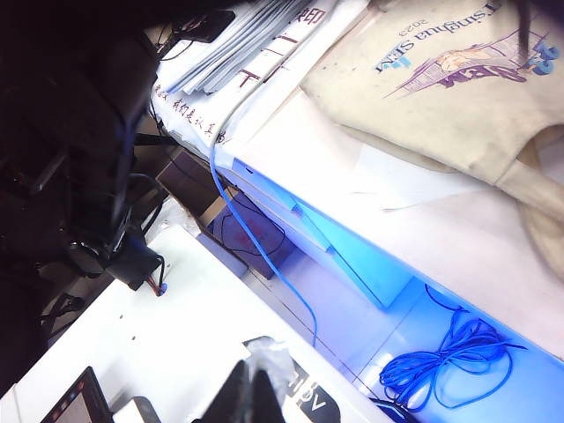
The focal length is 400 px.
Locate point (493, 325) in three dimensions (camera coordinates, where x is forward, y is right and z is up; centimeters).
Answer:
(34.1, 17.5, -9.8)

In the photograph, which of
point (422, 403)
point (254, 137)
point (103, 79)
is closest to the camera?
point (103, 79)

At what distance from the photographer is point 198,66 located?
2.435 feet

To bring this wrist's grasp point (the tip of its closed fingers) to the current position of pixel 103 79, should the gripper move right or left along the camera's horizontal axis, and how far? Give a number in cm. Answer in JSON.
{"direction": "left", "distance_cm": 11.7}

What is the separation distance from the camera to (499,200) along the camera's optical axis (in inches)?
15.06

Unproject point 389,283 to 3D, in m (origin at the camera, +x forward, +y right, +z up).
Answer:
(1.114, 0.283, -0.203)

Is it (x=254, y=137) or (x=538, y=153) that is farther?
(x=254, y=137)

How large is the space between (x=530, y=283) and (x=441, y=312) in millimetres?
844

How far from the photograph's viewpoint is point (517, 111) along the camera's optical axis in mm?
399

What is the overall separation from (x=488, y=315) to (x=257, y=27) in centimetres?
61.6

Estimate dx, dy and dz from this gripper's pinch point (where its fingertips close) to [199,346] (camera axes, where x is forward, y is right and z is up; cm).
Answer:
(37.4, -9.3, -12.2)

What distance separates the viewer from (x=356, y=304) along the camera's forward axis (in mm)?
1247

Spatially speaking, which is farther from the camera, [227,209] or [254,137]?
[227,209]

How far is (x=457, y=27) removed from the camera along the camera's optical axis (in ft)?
1.733

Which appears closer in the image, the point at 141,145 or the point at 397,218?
the point at 397,218

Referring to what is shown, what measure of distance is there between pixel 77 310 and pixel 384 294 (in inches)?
53.58

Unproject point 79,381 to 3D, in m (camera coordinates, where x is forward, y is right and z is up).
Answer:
(0.450, -0.232, -0.191)

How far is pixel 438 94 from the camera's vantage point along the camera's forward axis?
46.4 cm

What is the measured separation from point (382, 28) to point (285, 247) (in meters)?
0.922

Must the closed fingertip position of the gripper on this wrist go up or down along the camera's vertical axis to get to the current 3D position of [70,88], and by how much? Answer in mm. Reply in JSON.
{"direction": "up", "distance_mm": 117}

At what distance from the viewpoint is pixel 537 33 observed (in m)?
0.457

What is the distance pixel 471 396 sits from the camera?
38.12 inches

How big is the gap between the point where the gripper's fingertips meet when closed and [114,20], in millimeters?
217

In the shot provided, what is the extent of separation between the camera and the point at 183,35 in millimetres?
852

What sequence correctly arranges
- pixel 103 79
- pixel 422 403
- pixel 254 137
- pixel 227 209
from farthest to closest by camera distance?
pixel 227 209 > pixel 422 403 > pixel 254 137 > pixel 103 79

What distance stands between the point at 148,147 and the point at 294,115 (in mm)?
1823

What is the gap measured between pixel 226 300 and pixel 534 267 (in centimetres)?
32.3
